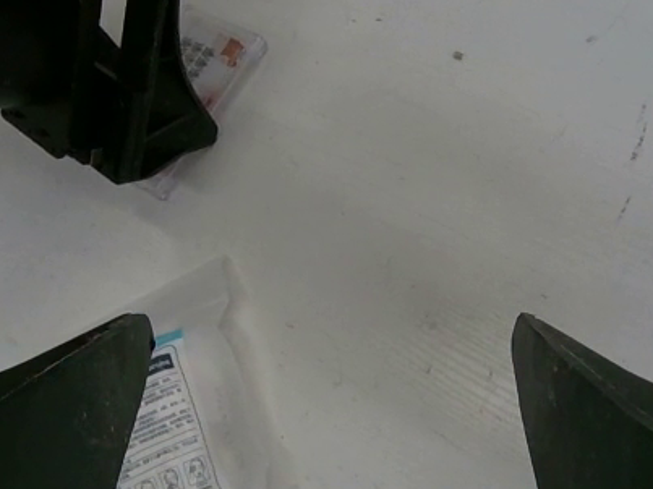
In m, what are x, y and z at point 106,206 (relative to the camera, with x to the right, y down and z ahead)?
(-0.134, -0.023, 0.393)

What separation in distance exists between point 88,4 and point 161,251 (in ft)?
0.476

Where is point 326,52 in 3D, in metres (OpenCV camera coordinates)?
(0.000, -0.116, 0.388)

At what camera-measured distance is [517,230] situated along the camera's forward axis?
326 millimetres

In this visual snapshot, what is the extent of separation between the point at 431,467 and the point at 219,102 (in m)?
0.245

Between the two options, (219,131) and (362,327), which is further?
(219,131)

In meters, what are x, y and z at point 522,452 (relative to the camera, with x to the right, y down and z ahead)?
(0.093, 0.098, 0.292)

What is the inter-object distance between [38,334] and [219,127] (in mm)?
162

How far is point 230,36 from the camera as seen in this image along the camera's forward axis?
16.10 inches

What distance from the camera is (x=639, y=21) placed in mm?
345

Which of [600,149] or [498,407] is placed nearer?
[498,407]

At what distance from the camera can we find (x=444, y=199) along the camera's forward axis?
0.341 m

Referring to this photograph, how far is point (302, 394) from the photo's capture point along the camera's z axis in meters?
0.327

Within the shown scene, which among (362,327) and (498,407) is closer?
(498,407)

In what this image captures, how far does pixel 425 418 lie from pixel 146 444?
0.434 feet

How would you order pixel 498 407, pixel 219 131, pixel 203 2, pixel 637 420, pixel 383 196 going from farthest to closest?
pixel 203 2
pixel 219 131
pixel 383 196
pixel 498 407
pixel 637 420

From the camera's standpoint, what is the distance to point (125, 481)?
289 millimetres

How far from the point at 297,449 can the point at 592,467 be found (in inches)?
9.34

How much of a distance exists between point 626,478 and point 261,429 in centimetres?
25.8

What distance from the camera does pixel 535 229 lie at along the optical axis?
12.73 inches

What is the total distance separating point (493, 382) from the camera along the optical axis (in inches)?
12.02

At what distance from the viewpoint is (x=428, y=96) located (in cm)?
36.2

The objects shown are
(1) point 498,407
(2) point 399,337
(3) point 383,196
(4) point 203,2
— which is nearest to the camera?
(1) point 498,407
